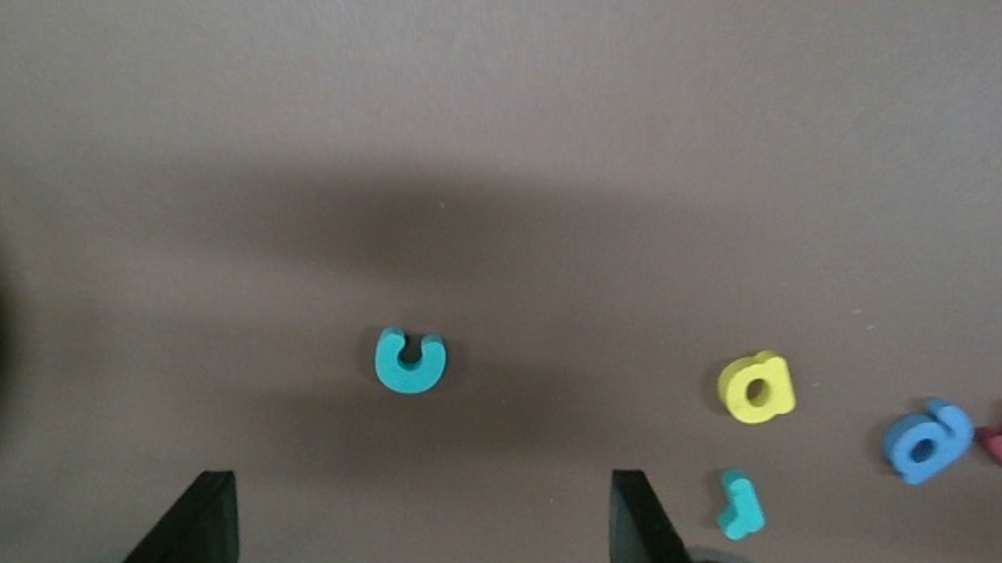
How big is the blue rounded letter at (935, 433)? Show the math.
True size ≈ 3.5 cm
Opposite edges: (889, 465), (965, 414)
Size in pixels = √((965 − 889)² + (465 − 414)²) = 92 px
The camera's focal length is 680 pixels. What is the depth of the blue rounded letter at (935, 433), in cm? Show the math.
Depth = focal length × true size ÷ size in pixels = 680 × 3.5 ÷ 92 = 25.9 cm
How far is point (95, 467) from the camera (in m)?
0.242
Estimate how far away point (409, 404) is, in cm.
24.8
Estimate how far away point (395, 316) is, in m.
0.241
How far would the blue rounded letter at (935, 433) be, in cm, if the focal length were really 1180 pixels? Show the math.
Depth = focal length × true size ÷ size in pixels = 1180 × 3.5 ÷ 92 = 44.9 cm
